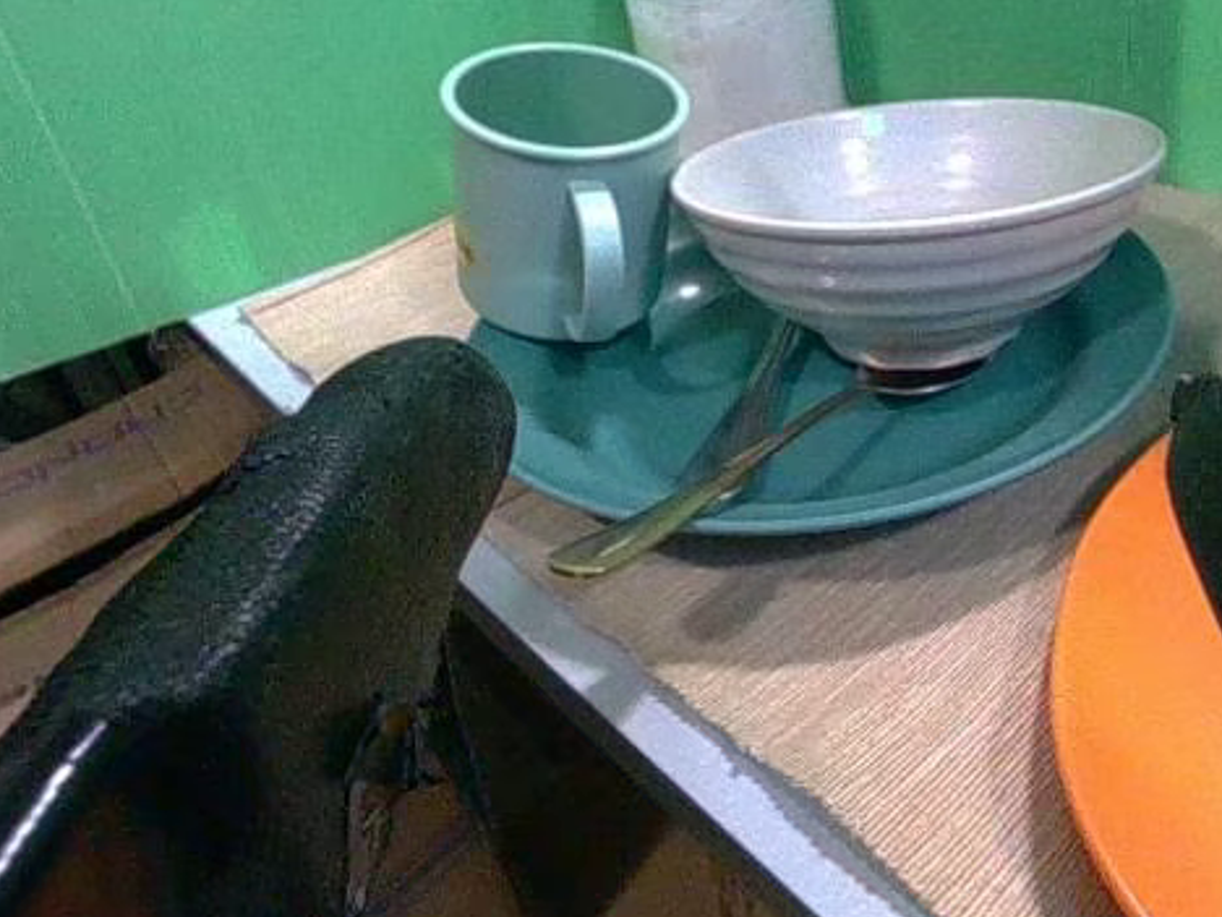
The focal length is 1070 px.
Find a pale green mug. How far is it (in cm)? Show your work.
Position in the image: (565, 126)
Endpoints: (455, 192), (667, 192)
Apparent size = 667 − 455 = 212 px
Real size ≈ 6.0 cm
Distance = focal length × real size / apparent size = 1070 × 6.0 / 212 = 30.3 cm
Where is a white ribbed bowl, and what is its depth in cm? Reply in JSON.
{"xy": [902, 228], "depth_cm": 25.8}
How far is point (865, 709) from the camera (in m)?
0.227
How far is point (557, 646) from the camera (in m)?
0.255
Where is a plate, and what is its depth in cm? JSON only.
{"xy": [1134, 764], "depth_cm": 19.7}
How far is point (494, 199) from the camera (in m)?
0.291
